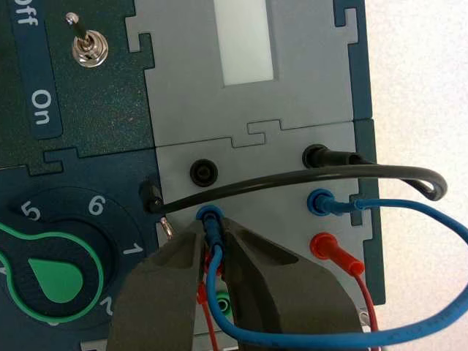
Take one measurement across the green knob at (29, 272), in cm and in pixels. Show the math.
Actual size ≈ 3.4 cm
Endpoints: (21, 309), (39, 234)
Size in the image = √((39 − 21)² + (309 − 234)²) = 77 px
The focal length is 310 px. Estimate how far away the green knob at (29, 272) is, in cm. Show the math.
Distance = focal length × actual size ÷ size in the image = 310 × 3.4 ÷ 77 = 13.7 cm
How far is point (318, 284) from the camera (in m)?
0.077
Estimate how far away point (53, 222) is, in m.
0.150
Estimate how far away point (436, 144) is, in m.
0.245
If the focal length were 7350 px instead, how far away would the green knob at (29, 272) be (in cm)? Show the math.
Distance = focal length × actual size ÷ size in the image = 7350 × 3.4 ÷ 77 = 324.5 cm
